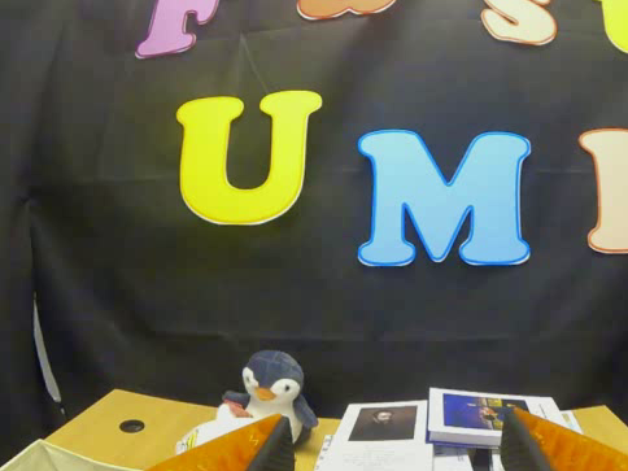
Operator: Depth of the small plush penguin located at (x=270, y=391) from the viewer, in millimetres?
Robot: 660 millimetres
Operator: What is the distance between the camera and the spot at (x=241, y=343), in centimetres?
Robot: 93 centimetres
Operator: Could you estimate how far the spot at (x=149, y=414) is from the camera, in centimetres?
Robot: 82 centimetres
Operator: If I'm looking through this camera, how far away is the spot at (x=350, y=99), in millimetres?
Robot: 866 millimetres
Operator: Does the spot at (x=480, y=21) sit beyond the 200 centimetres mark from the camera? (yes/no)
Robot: no
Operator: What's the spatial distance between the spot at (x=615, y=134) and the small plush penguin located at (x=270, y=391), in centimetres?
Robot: 90 centimetres
